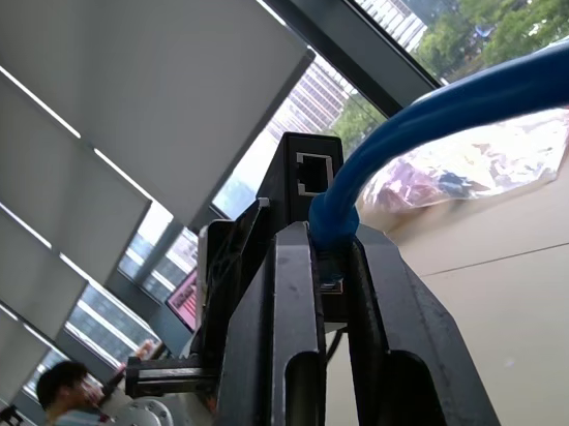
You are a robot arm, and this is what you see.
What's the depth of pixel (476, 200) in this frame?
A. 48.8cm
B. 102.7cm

A. 48.8cm

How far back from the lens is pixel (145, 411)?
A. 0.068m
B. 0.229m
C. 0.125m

B. 0.229m

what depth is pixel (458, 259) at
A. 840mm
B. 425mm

B. 425mm

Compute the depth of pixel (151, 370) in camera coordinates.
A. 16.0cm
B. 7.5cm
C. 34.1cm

A. 16.0cm

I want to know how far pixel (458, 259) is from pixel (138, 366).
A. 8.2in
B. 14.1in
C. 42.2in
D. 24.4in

B. 14.1in

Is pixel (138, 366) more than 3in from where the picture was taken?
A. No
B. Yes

B. Yes

